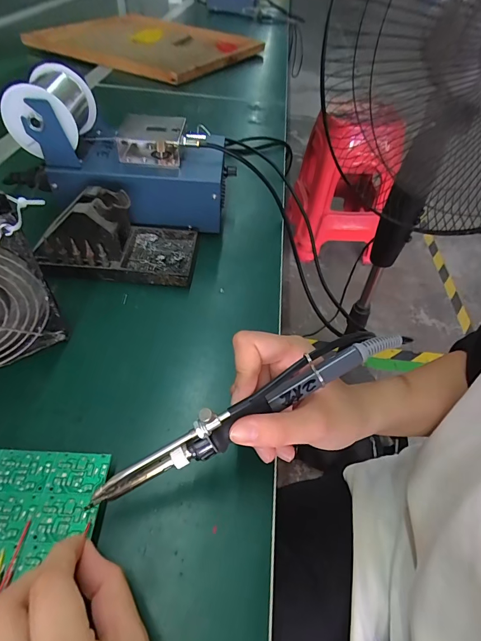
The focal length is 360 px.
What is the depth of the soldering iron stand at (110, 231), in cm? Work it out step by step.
Edge pixels: (35, 246), (194, 264)
Actual size ≈ 16.0 cm
Size in pixels = √((194 - 35)² + (264 - 246)²) = 160 px
Depth = focal length × actual size / size in pixels = 360 × 16.0 / 160 = 36.0 cm
